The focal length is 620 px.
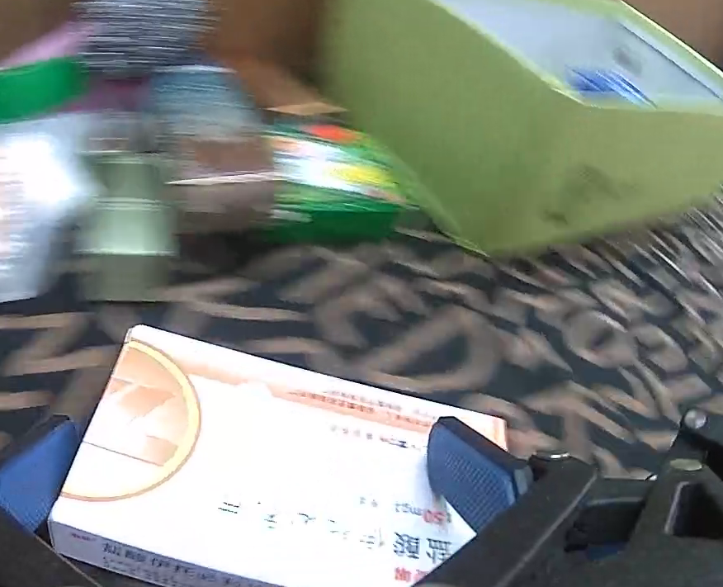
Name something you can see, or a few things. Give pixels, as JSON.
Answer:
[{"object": "medicine box", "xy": [278, 492]}]

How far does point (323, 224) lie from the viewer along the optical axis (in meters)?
0.24

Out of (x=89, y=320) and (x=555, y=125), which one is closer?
(x=89, y=320)

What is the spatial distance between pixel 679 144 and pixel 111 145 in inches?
11.04

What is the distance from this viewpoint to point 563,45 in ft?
1.39

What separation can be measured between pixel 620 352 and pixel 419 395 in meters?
0.11

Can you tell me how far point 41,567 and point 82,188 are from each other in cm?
16.5

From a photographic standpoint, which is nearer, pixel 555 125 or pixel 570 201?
pixel 555 125

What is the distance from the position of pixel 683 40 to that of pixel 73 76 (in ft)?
2.14

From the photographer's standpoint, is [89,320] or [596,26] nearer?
[89,320]

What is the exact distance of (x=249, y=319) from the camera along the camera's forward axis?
0.20m

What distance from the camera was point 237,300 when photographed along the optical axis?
0.683ft

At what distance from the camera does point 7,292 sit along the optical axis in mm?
174

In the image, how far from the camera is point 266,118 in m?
0.27

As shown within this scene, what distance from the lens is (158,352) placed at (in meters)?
0.14

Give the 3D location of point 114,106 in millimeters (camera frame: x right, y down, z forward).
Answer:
(-102, -79, 234)

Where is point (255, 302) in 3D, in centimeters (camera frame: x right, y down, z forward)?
(-3.7, 0.3, 21.0)

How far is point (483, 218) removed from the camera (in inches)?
10.24
